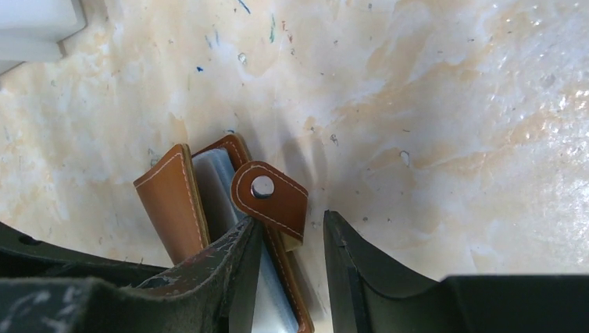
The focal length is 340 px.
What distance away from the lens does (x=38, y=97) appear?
0.234 m

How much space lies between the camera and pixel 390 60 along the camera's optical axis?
0.128 metres

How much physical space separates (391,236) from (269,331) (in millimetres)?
73

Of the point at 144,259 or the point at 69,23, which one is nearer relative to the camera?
the point at 69,23

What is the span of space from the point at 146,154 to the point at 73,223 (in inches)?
4.00

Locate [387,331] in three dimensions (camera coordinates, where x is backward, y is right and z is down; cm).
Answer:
(-5.3, 1.5, 2.6)

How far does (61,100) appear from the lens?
22.3 centimetres

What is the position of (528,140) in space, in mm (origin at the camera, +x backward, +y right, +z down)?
(-113, 80, -9)

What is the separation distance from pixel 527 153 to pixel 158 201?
0.501 feet

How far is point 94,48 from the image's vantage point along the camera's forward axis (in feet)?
0.652

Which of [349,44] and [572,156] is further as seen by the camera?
[349,44]

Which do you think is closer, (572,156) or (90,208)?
(572,156)

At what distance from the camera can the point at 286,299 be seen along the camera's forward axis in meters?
0.158

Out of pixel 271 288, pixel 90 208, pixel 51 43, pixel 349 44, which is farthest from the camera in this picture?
pixel 90 208

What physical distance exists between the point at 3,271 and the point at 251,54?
0.149m

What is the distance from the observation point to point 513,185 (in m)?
0.117

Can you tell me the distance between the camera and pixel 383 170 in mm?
137

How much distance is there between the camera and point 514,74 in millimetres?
111

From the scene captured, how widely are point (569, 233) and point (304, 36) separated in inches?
4.84

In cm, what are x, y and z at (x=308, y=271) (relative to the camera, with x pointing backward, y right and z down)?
(-16.4, 0.7, 5.1)

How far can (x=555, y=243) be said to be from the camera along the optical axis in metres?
0.115

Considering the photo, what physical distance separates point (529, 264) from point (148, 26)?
20.3 cm

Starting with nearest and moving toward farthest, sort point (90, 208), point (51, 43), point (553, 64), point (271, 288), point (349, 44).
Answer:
point (553, 64) → point (349, 44) → point (271, 288) → point (51, 43) → point (90, 208)
